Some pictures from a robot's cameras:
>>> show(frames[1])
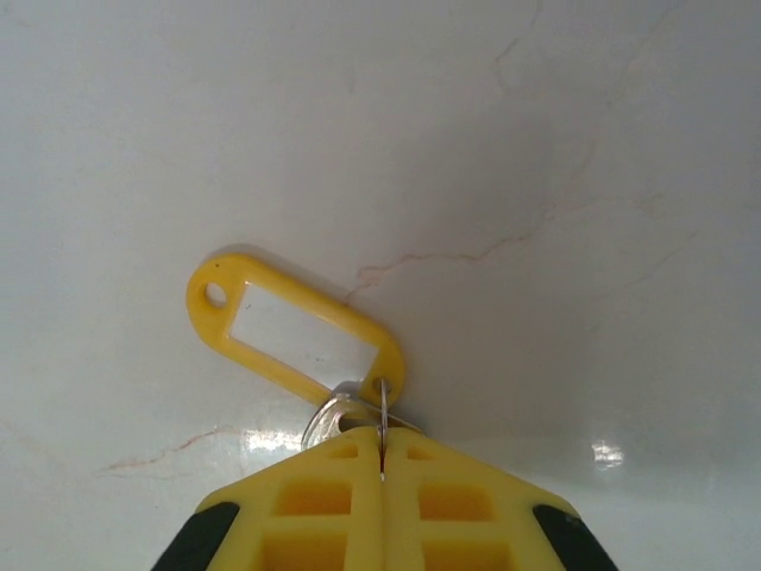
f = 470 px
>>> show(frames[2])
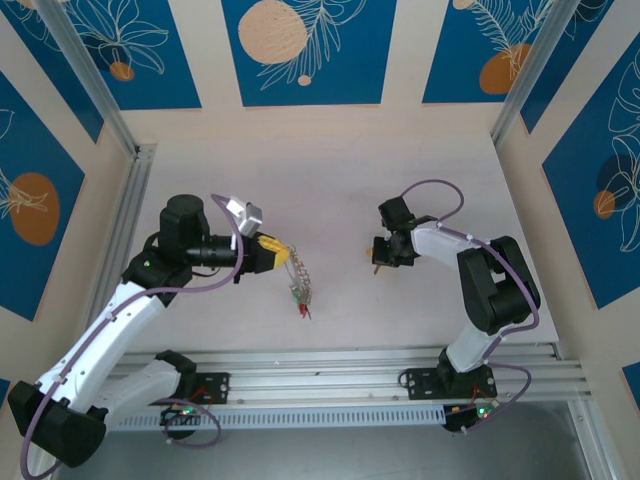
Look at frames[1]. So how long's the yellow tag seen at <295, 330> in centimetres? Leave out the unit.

5.0

